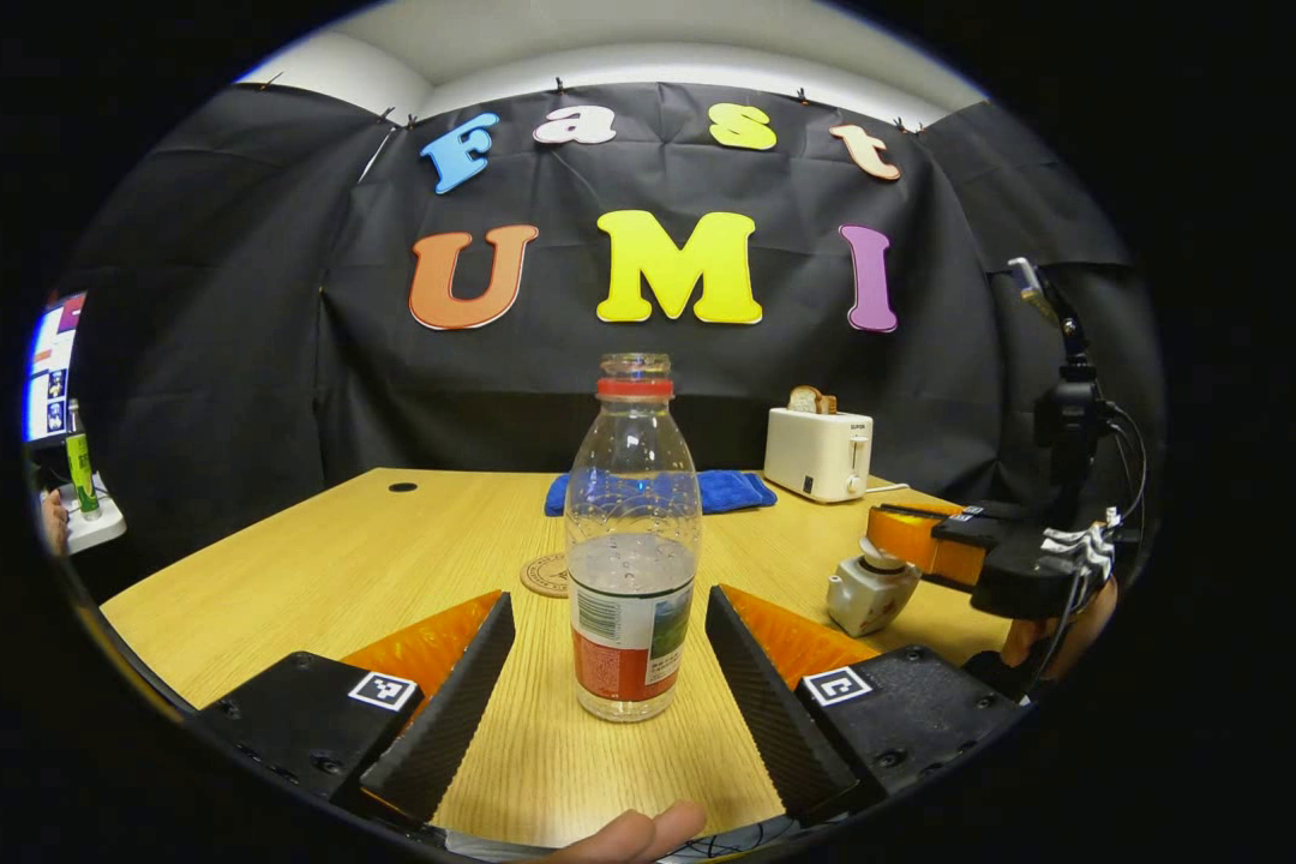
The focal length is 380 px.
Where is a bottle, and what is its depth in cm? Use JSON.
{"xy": [635, 499], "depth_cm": 14.2}
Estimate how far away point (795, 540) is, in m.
0.402
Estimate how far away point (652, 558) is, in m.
0.141
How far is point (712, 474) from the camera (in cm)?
58.4
